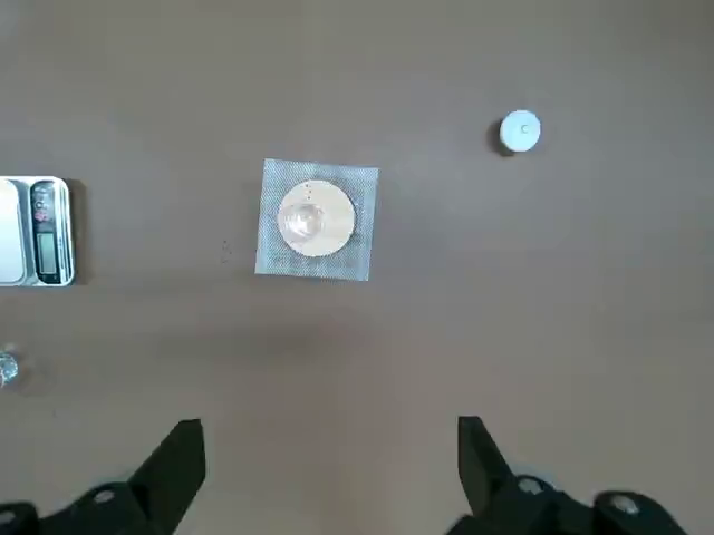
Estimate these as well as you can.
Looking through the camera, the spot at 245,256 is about 60.6 cm away.
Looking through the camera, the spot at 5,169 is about 59.4 cm away.
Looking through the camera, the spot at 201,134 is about 58.8 cm away.
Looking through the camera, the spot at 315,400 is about 62.9 cm away.
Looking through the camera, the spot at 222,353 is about 62.1 cm away.
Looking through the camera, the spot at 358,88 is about 58.0 cm away.
